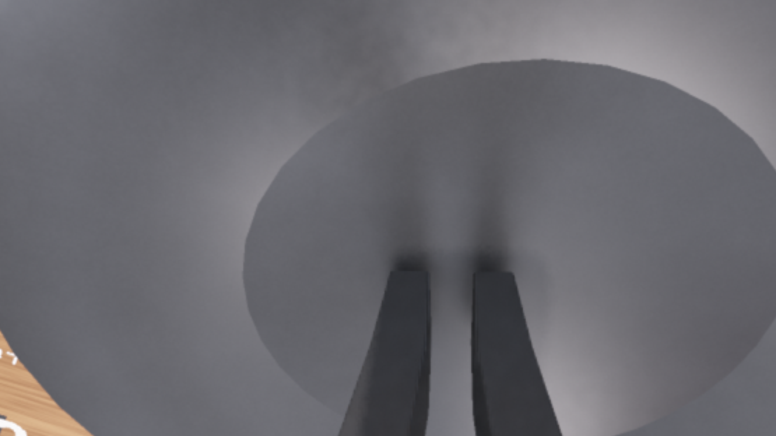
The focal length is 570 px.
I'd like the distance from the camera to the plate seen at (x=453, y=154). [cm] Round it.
11 centimeters
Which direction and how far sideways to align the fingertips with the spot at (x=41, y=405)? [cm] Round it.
12 centimeters to the left
